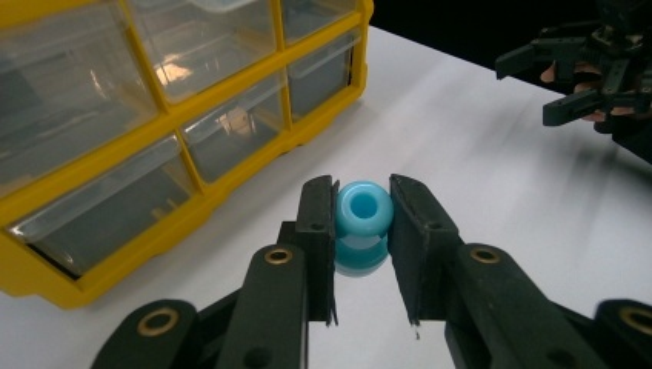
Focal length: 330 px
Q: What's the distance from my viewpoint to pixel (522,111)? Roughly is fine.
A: 45 cm
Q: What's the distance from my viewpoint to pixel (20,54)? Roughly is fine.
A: 16 cm
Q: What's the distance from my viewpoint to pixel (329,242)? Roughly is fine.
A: 8 cm
